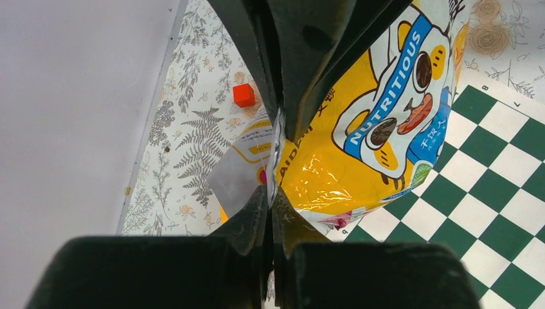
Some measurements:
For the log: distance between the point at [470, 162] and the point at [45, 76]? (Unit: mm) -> 523
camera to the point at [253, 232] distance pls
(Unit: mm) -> 84
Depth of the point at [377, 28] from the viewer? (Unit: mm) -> 91
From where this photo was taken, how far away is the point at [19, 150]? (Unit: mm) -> 321
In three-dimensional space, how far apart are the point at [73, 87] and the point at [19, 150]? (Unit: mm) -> 101
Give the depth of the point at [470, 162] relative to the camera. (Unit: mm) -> 327
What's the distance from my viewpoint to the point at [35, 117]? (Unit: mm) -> 330
